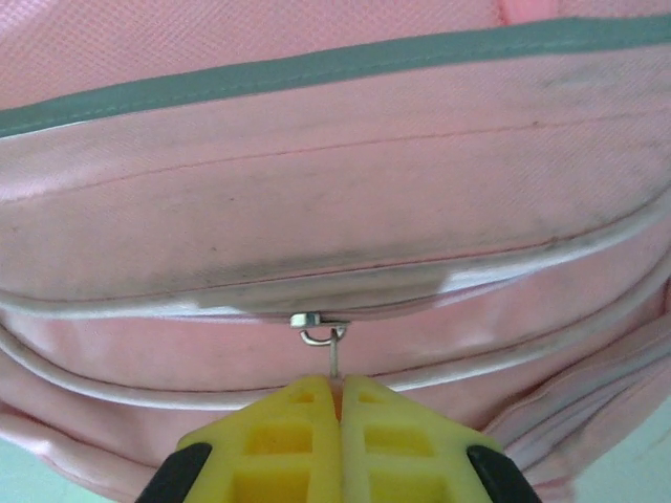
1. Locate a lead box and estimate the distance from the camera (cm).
No lead box visible.
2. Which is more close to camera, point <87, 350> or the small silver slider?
small silver slider
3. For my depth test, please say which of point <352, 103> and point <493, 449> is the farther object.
point <352, 103>
